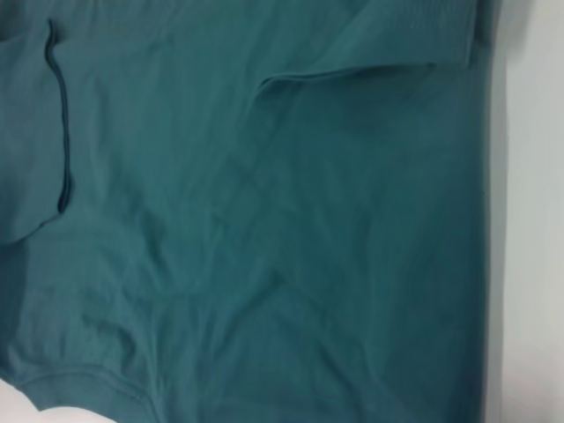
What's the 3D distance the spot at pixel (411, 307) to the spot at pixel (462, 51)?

approx 4.3 inches

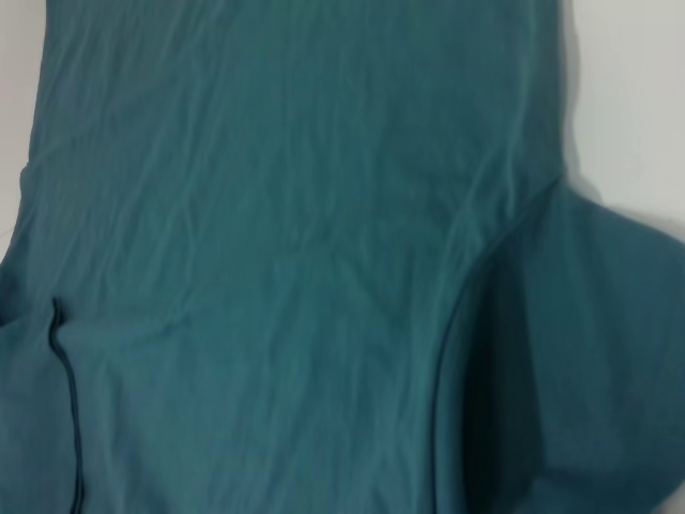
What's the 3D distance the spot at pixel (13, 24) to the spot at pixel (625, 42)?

approx 29.4 inches

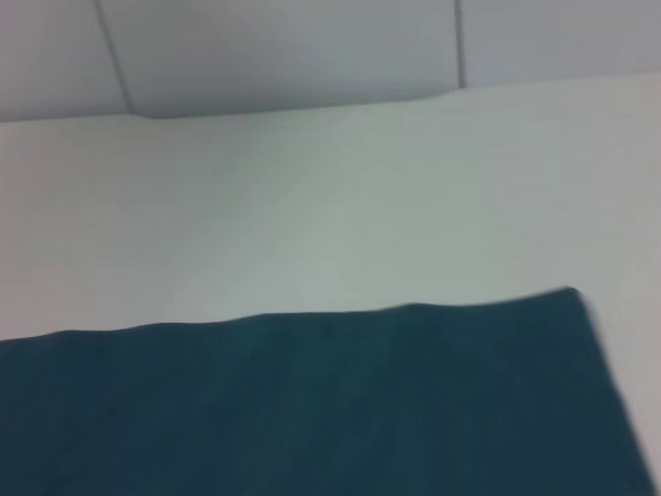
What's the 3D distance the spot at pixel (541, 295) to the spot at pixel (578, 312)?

approx 1.1 inches

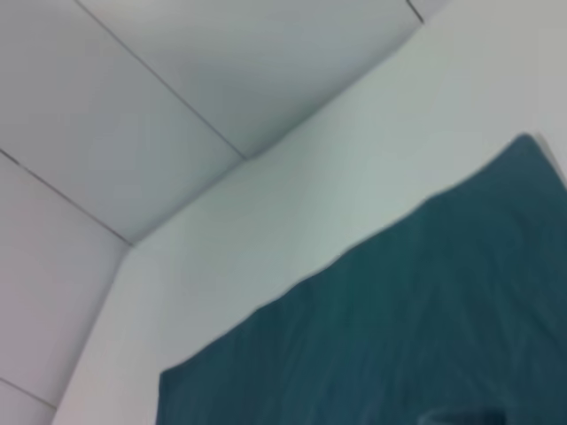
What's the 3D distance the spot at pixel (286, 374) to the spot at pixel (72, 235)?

approx 27.7 inches

